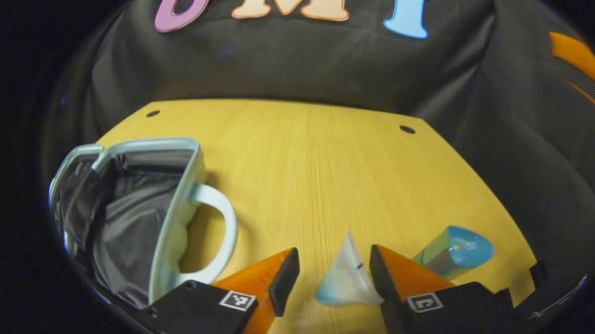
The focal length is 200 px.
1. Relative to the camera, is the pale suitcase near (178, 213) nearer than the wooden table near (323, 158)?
yes
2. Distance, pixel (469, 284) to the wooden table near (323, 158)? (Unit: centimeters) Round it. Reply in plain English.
Straight-line distance, pixel (469, 284) to the wooden table near (323, 158): 33 cm.
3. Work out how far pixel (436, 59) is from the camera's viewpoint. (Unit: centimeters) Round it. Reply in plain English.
Pixel (436, 59) sits 46 cm from the camera.
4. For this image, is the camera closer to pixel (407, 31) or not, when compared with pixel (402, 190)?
no
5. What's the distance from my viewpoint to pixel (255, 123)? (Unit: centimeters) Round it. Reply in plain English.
Pixel (255, 123) sits 48 cm from the camera.
